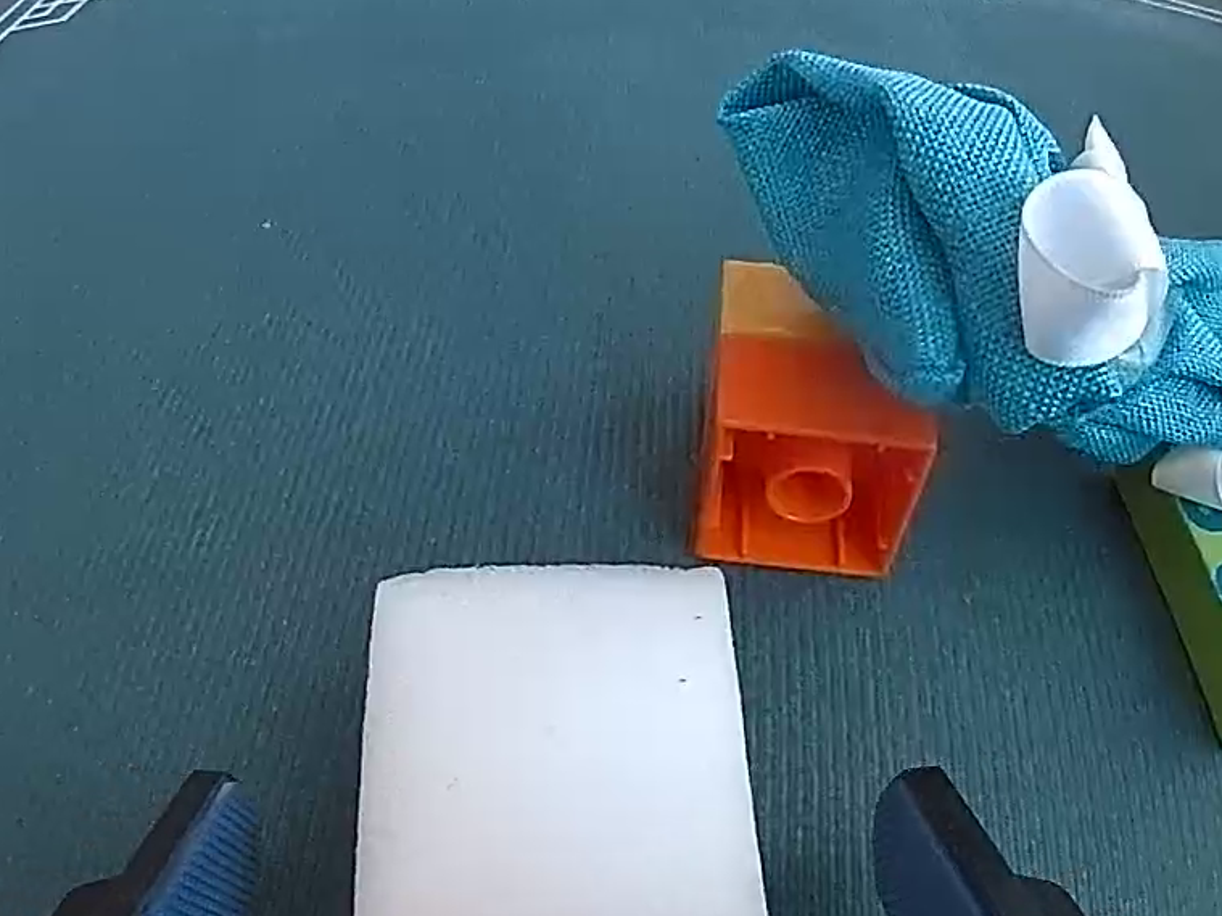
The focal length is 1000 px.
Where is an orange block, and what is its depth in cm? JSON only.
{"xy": [812, 470], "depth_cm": 14.2}
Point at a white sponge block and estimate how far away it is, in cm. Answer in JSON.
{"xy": [553, 857], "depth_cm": 10.0}
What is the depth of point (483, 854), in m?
0.100
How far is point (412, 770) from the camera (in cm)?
10.5
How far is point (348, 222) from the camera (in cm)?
21.9
